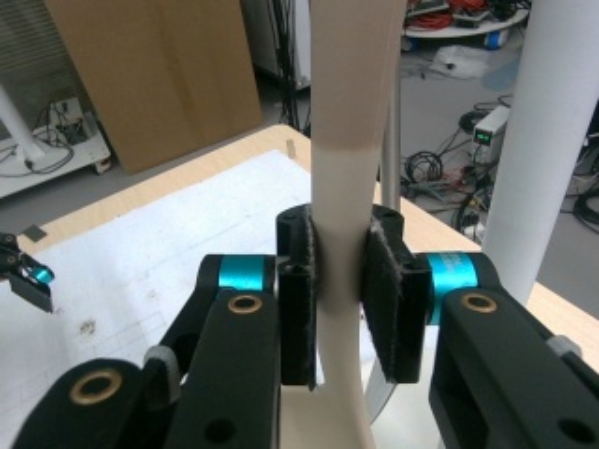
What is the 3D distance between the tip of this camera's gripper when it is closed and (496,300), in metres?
0.05

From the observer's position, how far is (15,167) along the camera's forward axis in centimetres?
191.8

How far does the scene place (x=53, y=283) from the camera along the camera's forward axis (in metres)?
0.49

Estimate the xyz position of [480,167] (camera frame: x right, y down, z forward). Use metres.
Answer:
(0.707, -0.223, 1.597)

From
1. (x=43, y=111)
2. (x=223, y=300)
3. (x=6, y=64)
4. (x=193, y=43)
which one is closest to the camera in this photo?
(x=223, y=300)

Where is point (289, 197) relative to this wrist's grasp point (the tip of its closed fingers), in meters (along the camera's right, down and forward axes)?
(-0.021, -0.043, 0.445)

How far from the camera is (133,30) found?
160.4 centimetres

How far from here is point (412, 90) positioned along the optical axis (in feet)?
7.35

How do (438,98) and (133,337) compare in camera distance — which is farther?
(438,98)

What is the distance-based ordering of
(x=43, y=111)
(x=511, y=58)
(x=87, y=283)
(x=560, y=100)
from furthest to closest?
1. (x=511, y=58)
2. (x=43, y=111)
3. (x=87, y=283)
4. (x=560, y=100)

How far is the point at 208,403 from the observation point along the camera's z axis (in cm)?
4.8

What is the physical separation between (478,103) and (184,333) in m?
2.25

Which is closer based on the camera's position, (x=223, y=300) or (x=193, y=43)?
(x=223, y=300)

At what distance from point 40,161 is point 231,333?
7.412 ft

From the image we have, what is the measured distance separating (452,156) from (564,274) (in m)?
0.70

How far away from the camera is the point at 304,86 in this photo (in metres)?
2.12

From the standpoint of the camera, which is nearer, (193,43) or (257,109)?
(193,43)

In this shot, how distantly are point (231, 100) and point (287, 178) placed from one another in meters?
1.52

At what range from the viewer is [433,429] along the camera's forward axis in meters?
0.30

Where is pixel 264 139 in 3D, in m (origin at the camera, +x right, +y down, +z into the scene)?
(-0.061, -0.150, 0.719)

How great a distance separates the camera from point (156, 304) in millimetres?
444

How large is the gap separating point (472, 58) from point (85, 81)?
2.07 m

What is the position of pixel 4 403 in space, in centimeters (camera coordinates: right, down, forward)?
(-27.6, 16.8, 37.5)

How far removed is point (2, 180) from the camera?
1.84m

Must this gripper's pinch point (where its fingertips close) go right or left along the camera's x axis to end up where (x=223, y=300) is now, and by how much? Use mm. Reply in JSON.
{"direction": "left", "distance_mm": 20}

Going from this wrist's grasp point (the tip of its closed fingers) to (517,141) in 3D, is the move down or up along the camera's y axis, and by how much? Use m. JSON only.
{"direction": "up", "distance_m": 0.028}

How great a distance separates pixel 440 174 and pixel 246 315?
1.64 m
